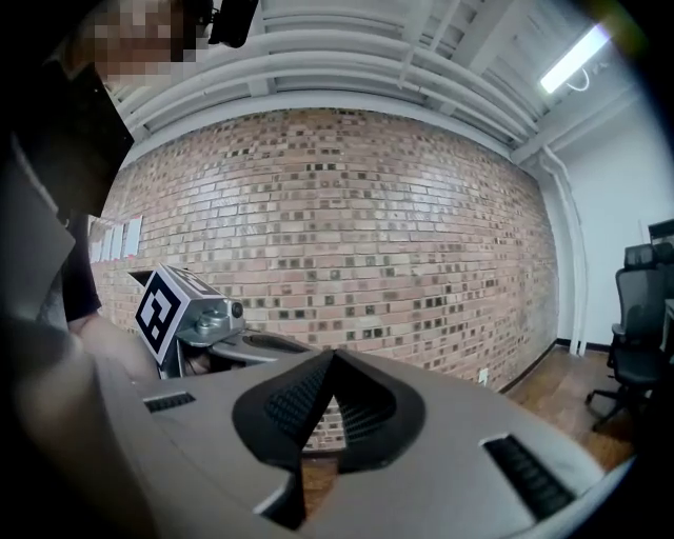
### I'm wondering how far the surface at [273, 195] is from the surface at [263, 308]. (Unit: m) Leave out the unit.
0.580

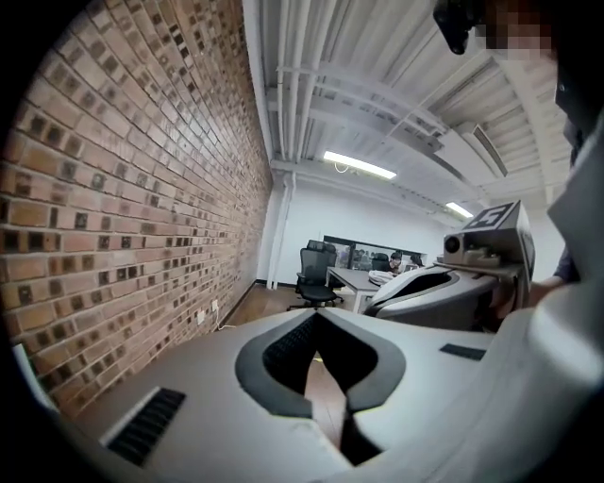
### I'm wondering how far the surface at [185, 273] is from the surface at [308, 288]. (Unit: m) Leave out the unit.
1.596

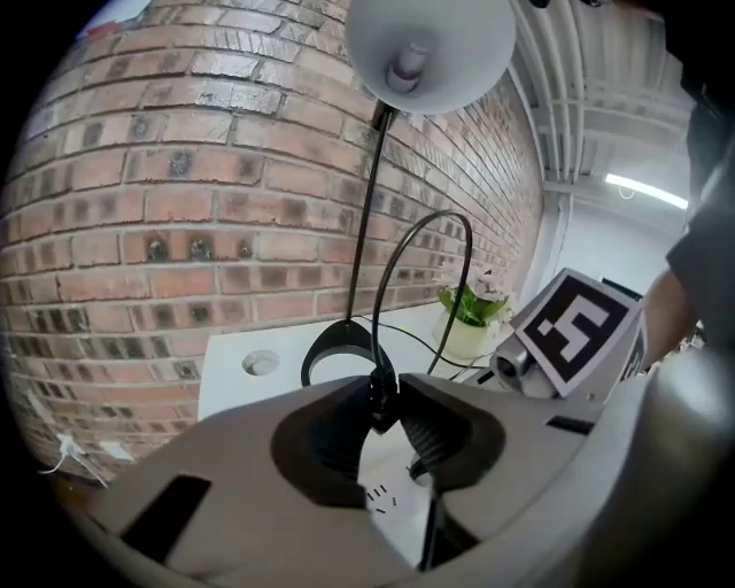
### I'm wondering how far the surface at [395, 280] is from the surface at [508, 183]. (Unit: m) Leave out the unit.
0.999

